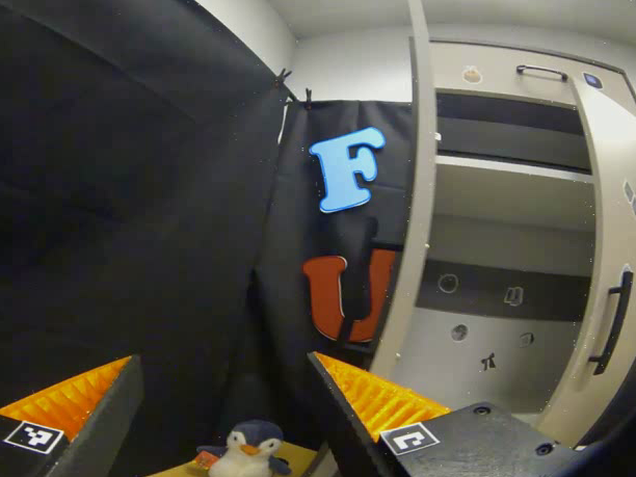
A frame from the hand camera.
camera range to point x=492, y=104 (inches) ... 19.8
distance from camera to point x=167, y=300 (inches) ... 32.5
point x=257, y=102 distance from lens (inches) ... 43.1
point x=322, y=228 camera depth (inches) ... 45.3
point x=47, y=413 vs point x=377, y=182 farther ... point x=377, y=182
point x=258, y=218 camera depth (inches) ... 46.0
point x=167, y=300 → point x=257, y=102 length (inches) ... 32.2
